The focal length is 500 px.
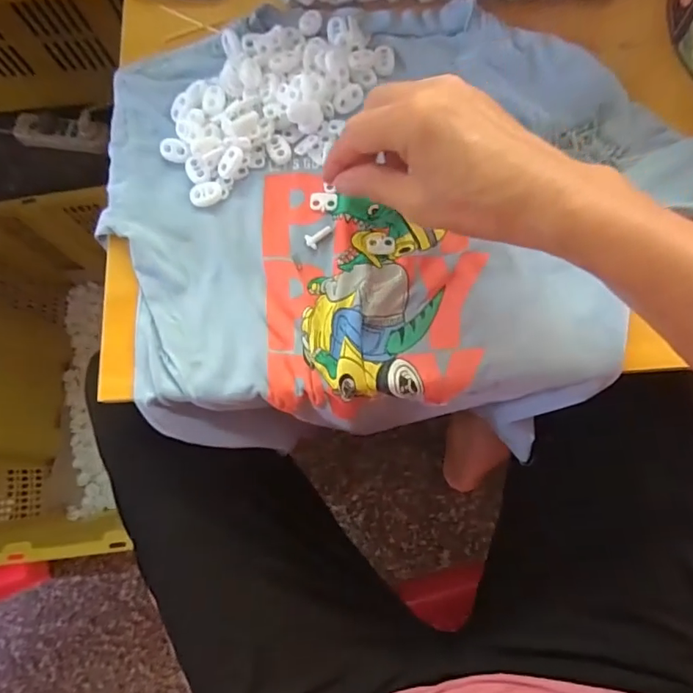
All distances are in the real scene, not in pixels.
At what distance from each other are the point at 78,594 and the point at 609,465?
2.688ft

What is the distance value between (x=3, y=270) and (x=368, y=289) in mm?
683

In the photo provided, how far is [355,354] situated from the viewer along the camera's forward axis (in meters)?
0.31

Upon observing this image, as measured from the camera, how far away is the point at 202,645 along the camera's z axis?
14.15 inches

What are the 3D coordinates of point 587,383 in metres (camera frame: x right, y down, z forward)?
(0.152, 0.023, 0.317)

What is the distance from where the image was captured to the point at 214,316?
12.93 inches

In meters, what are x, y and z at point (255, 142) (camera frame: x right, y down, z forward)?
(-0.063, -0.141, 0.349)

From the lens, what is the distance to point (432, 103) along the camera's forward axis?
24.3 cm

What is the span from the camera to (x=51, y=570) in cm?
81.4

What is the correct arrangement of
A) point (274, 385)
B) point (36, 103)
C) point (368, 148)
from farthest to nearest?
point (36, 103), point (274, 385), point (368, 148)

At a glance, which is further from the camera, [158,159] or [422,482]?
[422,482]

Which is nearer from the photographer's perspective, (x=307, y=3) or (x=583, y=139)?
(x=583, y=139)

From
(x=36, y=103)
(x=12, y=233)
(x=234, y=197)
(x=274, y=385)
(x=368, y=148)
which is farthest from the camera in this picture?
(x=36, y=103)

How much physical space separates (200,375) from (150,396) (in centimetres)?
3.3

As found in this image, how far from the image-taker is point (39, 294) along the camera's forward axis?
0.80m

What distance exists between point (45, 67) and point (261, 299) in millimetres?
854

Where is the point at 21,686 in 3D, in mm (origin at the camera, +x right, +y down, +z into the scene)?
(-510, 533, 789)

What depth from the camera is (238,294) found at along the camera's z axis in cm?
33.2

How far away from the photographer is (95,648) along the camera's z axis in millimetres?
789

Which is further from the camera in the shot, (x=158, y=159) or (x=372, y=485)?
(x=372, y=485)

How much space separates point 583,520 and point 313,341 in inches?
10.56

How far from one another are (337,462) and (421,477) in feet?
0.46

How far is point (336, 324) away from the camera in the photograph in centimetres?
31.9
